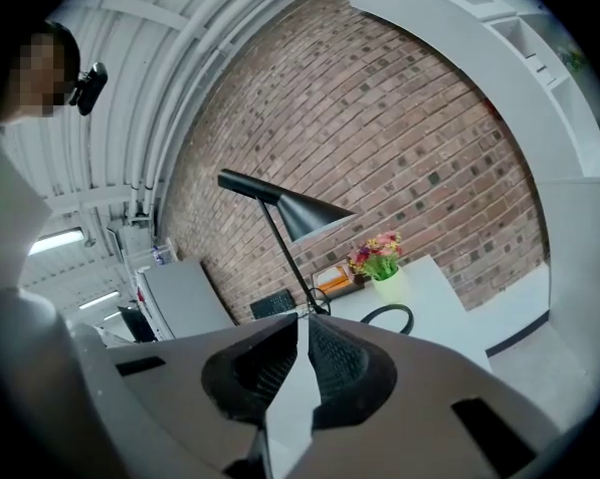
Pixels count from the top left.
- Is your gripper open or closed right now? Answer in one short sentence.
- My gripper is nearly closed, with only a narrow gap between the fingertips.
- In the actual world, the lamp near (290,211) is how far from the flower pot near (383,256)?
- approx 27.5 centimetres
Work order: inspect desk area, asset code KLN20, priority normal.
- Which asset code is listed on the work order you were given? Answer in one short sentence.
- The asset code is KLN20.
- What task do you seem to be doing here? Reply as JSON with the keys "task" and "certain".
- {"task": "possibly approaching or handling the black lamp on the white desk", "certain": false}
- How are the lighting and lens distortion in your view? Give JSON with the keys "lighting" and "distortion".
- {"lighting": "bright indoor light", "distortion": "strong fisheye curvature with dark corners"}
